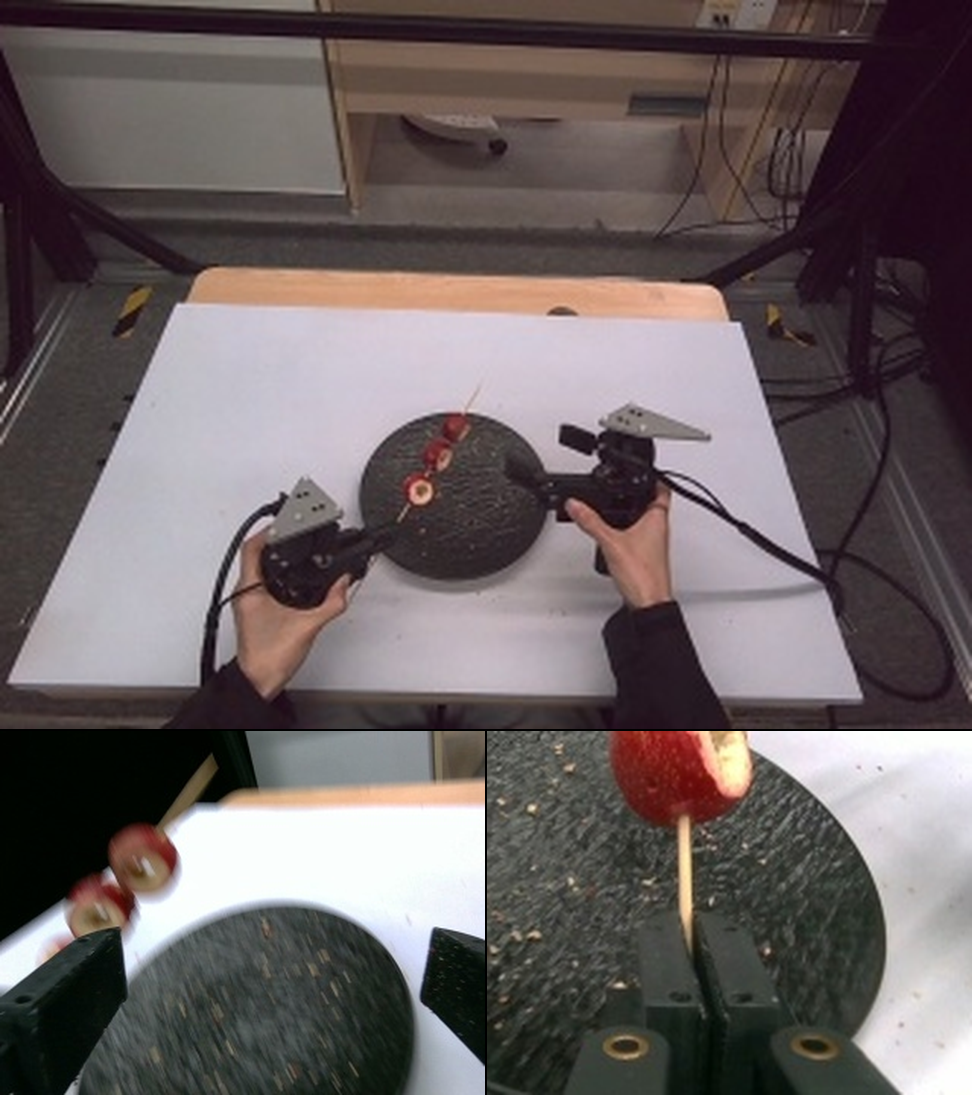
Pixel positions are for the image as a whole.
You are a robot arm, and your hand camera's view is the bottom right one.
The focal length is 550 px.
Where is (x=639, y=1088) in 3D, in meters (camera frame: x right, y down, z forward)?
(-0.010, 0.020, 0.062)

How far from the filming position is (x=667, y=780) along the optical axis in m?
0.100

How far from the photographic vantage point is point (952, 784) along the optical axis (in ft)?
1.196

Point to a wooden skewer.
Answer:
[683, 883]

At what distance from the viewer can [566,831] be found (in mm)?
216

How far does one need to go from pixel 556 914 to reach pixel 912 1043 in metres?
0.137

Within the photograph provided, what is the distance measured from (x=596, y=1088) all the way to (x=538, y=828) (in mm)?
171

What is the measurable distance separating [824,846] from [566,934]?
0.119m

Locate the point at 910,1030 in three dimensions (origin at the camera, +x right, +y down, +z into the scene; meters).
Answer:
(0.065, 0.044, 0.216)

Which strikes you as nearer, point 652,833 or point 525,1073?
point 525,1073

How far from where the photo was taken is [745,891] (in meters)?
0.224

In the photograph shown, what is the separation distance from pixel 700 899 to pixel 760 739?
0.156 metres

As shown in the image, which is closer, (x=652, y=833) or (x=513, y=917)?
(x=513, y=917)

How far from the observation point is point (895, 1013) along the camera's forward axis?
22.1cm

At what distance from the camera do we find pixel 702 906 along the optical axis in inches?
8.38

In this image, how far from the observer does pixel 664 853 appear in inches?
8.93

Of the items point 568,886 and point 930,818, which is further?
point 930,818

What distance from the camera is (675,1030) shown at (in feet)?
0.256
